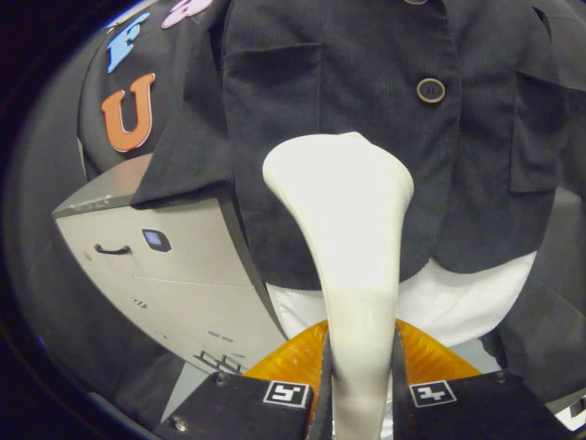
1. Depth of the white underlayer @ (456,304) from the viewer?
~207 mm.
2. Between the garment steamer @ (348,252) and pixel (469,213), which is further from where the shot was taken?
Pixel (469,213).
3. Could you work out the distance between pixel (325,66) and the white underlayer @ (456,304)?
~300 mm.
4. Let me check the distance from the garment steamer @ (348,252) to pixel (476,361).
~1314 mm.
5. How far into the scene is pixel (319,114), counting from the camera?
~163 mm.
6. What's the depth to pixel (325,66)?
~145 mm.
